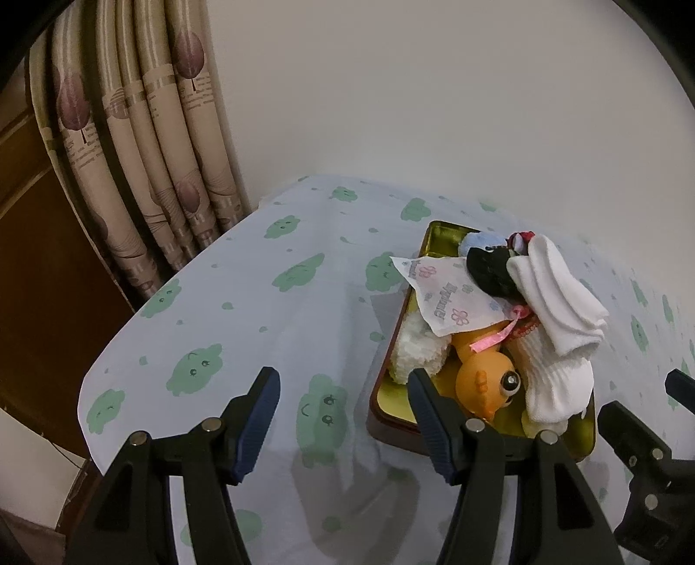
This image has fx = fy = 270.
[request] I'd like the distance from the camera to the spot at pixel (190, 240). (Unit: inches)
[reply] 24.5
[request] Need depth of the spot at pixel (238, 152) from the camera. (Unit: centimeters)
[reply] 58.8
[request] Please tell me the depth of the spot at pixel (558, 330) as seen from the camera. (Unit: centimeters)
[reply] 12.4
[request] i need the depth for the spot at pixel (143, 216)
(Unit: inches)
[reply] 18.6
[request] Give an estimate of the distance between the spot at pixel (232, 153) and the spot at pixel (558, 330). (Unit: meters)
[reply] 0.756
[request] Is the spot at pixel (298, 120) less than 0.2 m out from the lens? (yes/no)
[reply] no
